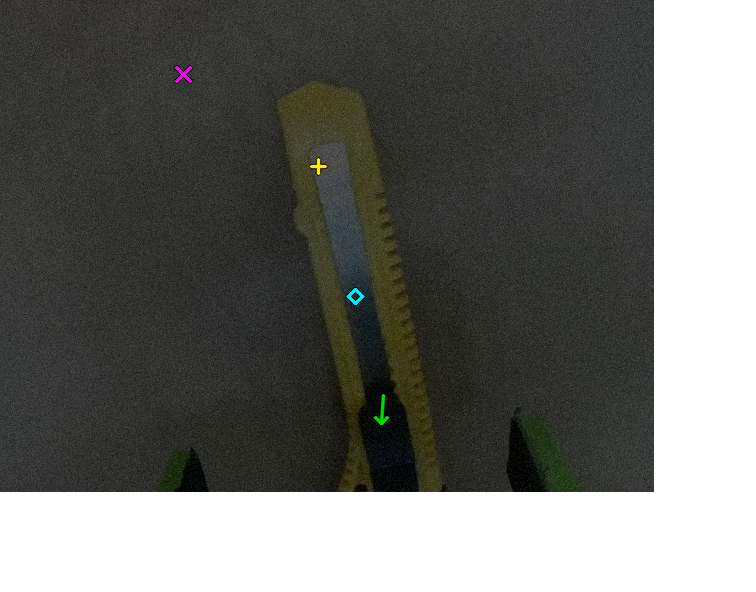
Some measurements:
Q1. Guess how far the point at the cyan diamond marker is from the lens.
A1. ~14.8cm

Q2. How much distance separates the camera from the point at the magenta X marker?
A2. ~14.7cm

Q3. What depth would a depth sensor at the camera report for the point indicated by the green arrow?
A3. ~15.0cm

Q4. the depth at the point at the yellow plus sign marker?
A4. ~14.3cm

